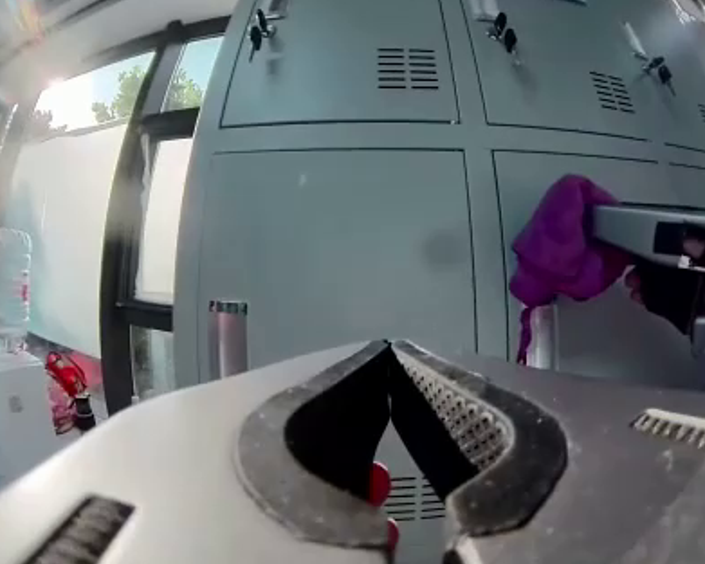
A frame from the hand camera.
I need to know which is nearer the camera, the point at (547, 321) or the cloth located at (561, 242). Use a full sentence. Checking the point at (547, 321) against the cloth located at (561, 242), the one with less depth is the cloth located at (561, 242).
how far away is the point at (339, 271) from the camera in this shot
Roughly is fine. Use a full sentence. From the lens, the point at (339, 271) is about 24 centimetres away.
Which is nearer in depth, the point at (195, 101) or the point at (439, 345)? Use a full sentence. Weighing the point at (195, 101) against the point at (439, 345) for camera distance, the nearer is the point at (439, 345).
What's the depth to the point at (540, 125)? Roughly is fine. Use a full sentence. The point at (540, 125) is at a depth of 22 centimetres.
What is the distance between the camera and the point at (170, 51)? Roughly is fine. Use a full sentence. The point at (170, 51) is at a depth of 97 centimetres.
